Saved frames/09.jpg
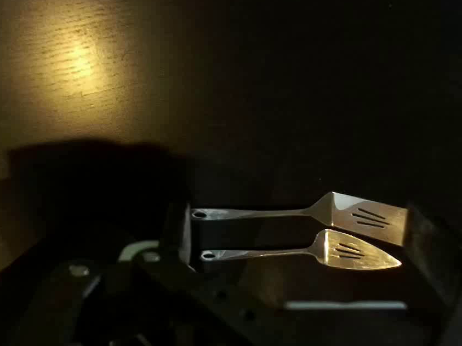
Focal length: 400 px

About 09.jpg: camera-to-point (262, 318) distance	3.3 in
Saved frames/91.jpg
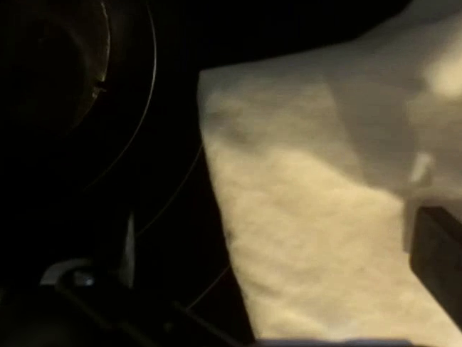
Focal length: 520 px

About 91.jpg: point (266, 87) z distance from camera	6.6 in
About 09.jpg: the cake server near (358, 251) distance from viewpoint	21.5 in
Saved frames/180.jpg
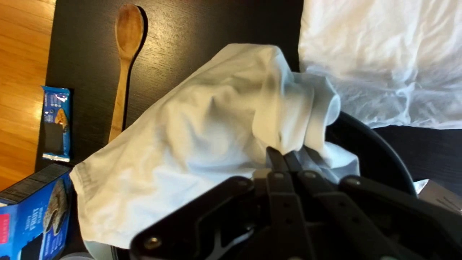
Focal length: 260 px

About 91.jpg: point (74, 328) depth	4.3 in
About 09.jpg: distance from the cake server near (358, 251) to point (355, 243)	0.6 in
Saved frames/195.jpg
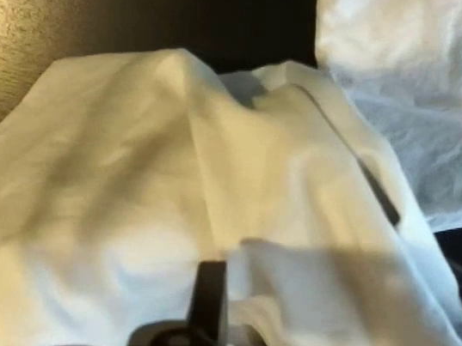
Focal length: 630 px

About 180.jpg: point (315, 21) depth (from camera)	16.3 in
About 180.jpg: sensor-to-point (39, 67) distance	45.7 in
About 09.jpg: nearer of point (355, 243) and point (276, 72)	point (276, 72)
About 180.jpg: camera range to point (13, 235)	15.4 in
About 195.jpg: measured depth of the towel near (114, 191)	8.1 in
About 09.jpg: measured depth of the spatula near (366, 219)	20.7 in
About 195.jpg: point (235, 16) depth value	17.7 in
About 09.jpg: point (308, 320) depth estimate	3.6 in
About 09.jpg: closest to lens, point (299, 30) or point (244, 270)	point (299, 30)
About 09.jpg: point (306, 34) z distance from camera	16.8 in
